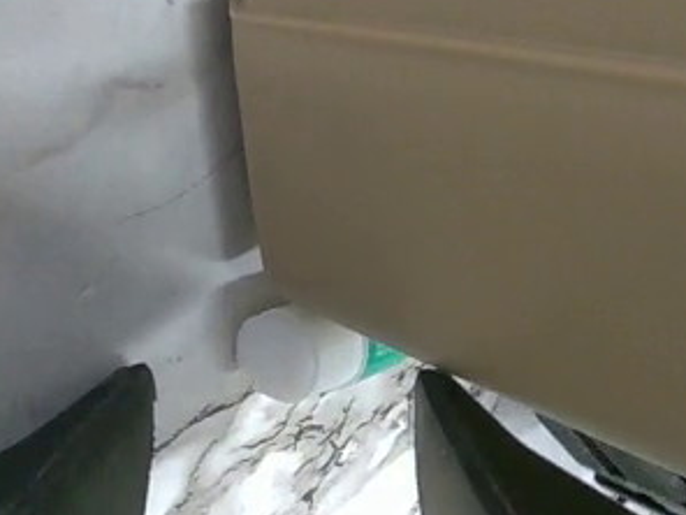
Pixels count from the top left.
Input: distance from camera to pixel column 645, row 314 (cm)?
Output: It's 11cm away.
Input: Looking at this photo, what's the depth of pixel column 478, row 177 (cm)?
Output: I'd estimate 12cm.
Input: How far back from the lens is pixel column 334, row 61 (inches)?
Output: Looks like 5in.
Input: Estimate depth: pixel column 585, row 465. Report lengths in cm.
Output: The depth is 27cm.
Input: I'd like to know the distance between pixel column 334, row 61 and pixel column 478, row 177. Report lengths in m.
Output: Just about 0.03m.
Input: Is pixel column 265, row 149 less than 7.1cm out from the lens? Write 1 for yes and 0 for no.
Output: 0
